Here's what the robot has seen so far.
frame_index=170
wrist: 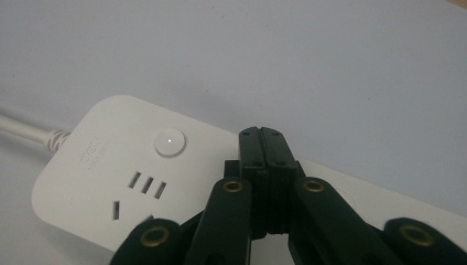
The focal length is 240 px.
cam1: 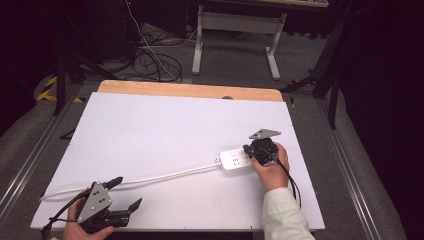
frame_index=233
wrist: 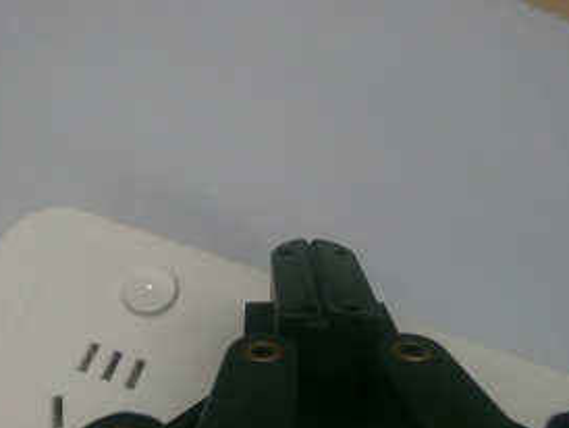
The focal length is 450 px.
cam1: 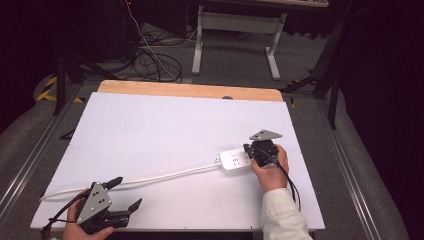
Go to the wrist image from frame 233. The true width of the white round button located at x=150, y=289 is 1.4 cm.
